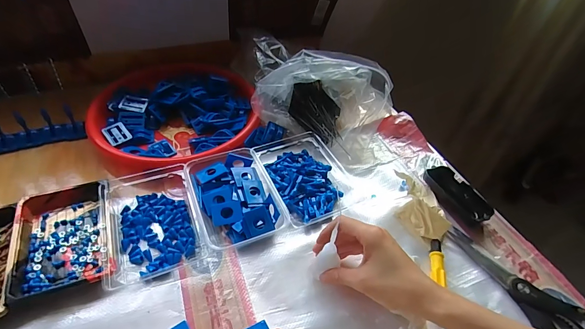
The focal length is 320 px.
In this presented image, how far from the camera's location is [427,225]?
44.6 cm

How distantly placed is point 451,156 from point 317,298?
128.7cm

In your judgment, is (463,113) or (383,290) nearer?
(383,290)

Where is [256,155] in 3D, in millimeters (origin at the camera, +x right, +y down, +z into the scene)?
(-57, -14, 517)

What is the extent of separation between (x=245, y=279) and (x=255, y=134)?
0.851 feet

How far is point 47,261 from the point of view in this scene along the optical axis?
404mm

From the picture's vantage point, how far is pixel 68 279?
1.278 feet

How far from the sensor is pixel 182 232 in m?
0.442

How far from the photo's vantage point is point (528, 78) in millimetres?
1165

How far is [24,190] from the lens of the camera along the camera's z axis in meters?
0.501

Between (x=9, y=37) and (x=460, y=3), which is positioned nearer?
(x=9, y=37)

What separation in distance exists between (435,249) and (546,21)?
105.5 cm

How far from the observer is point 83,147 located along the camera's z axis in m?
0.564

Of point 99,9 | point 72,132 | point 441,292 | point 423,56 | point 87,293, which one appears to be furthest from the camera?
point 423,56

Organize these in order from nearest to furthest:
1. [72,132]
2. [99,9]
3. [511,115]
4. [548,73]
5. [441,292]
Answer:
[441,292]
[72,132]
[99,9]
[548,73]
[511,115]

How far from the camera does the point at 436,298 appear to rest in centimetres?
32.2

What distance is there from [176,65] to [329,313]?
59.2cm

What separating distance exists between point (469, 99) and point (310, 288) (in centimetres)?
123.3

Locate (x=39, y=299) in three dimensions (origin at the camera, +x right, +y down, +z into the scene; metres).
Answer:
(-0.290, 0.155, 0.367)

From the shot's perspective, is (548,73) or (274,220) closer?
(274,220)

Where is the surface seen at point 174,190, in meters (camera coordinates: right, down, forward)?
(-0.185, 0.041, 0.504)

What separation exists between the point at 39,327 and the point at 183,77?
0.492 m

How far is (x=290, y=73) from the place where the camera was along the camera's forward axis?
0.584m
